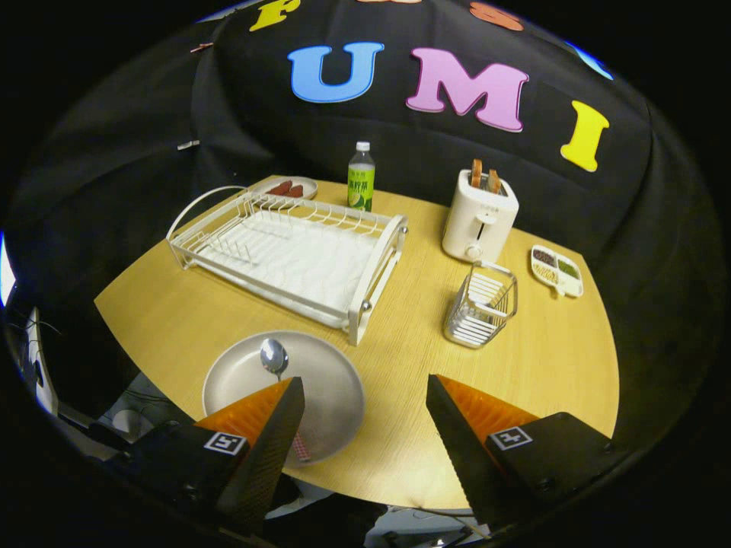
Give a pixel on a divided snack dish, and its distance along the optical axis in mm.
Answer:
[557,270], 460 mm

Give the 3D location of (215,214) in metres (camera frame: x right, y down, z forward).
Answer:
(-0.336, -0.157, 0.474)

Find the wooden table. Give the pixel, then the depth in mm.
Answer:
(193, 320), 350 mm

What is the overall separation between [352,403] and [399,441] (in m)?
0.078

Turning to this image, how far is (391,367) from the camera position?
30.6 centimetres

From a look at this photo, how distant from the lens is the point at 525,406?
0.814 ft

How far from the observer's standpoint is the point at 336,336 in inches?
13.50

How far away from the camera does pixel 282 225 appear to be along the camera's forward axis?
1.786 feet

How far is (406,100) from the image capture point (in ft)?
1.820

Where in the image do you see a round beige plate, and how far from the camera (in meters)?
(330,388), 0.272 meters

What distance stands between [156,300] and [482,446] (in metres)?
0.570

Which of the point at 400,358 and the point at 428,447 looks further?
the point at 400,358

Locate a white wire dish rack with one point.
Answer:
[288,255]

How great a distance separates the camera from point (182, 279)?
426mm

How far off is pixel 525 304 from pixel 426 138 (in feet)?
1.955

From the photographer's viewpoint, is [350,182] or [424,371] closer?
[424,371]

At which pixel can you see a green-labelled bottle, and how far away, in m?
(361,177), 0.511 m

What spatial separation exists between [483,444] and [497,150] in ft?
2.622

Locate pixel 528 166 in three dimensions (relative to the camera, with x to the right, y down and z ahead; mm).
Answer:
(494, -385, 577)

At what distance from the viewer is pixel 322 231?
52.2cm

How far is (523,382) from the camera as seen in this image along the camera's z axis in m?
0.279

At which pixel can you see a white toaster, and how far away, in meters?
(479, 217), 0.399 meters

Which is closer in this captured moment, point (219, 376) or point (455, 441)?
point (455, 441)
